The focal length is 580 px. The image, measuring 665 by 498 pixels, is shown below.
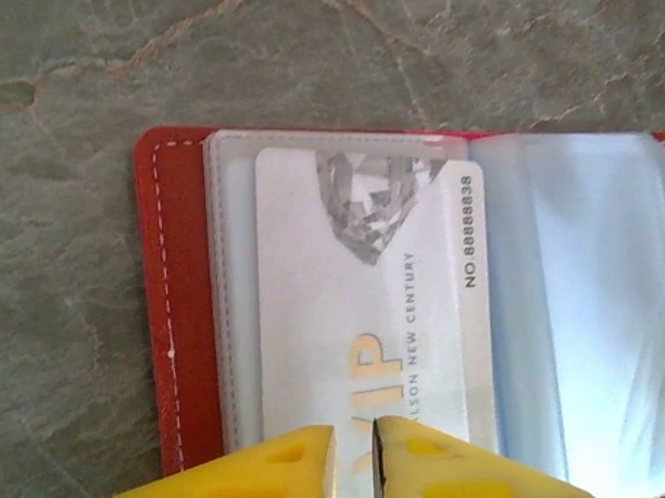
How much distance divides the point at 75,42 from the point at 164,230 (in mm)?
39

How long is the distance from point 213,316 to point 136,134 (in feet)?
0.123

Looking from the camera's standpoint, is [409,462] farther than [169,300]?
No

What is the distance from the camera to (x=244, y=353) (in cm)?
10.3

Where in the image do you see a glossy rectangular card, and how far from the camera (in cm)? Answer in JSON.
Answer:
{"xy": [369, 296], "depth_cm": 11.4}

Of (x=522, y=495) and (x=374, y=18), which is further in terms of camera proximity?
(x=374, y=18)

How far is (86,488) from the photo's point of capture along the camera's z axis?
0.100 metres

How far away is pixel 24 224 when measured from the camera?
0.099 metres

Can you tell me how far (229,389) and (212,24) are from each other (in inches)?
2.85

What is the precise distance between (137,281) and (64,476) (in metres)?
0.035

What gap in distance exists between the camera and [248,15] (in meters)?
0.120

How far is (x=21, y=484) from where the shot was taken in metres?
0.096

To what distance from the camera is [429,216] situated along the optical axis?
0.122 m

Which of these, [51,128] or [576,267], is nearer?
[51,128]

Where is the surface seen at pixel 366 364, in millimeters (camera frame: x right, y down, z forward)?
(7, 23, 113)

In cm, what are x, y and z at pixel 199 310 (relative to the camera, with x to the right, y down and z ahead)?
(-2.3, 1.1, 10.1)

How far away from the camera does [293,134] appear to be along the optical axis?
0.112m

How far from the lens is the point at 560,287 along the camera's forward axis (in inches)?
5.36
